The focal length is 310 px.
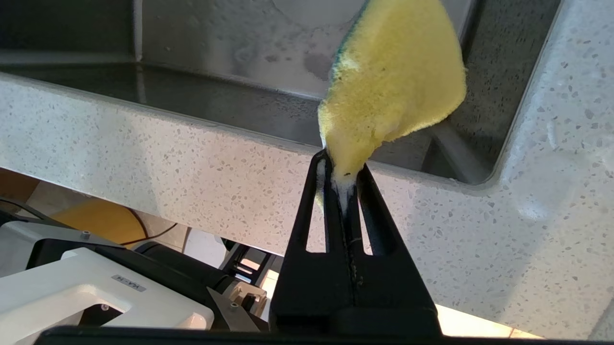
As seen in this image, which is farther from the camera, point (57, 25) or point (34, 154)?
point (57, 25)

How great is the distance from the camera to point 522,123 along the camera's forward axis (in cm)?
20.1

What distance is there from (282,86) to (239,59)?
7.7cm

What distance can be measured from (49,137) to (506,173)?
0.408m

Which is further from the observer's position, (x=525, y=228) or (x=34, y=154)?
(x=34, y=154)

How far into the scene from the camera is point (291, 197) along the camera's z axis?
25.7 cm

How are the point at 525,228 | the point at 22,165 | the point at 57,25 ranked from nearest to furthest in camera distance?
the point at 525,228 → the point at 22,165 → the point at 57,25

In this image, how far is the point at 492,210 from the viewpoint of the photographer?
218 mm

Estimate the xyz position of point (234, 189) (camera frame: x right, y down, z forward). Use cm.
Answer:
(-6.4, 1.6, 27.1)

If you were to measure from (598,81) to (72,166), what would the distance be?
43.4 cm

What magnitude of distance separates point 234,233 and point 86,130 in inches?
6.83

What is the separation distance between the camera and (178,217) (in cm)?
29.4

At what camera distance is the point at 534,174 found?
0.204 meters

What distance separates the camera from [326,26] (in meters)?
0.405

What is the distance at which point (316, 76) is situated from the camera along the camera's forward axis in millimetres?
425

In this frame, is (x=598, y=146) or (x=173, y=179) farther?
(x=173, y=179)

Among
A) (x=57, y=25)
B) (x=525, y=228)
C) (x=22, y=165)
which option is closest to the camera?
(x=525, y=228)

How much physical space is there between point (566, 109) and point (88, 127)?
384mm

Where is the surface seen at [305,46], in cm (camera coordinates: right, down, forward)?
(-0.3, -16.9, 41.9)

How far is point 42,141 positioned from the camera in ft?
1.014

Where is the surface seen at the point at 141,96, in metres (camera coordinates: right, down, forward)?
(-0.173, -0.077, 0.319)

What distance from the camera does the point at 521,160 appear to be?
0.205m

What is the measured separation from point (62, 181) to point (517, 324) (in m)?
0.441
